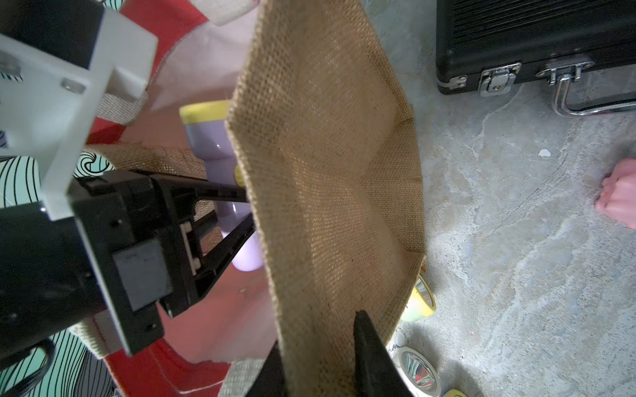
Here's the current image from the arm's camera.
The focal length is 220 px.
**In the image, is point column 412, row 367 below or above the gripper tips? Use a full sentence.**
Point column 412, row 367 appears below the gripper tips in the image.

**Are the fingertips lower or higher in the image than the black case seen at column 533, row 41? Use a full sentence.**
In the image, the fingertips appear lower than the black case seen at column 533, row 41.

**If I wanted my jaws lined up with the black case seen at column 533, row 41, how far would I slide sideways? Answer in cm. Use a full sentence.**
The side offset from the fingertips to the black case seen at column 533, row 41 works out to 16.8 centimeters right.

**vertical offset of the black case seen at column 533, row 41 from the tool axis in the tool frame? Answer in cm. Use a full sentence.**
The up/down offset of the black case seen at column 533, row 41 from the tool axis, in the end effector's frame, is 11.2 centimeters up.

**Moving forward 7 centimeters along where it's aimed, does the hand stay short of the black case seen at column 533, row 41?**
yep

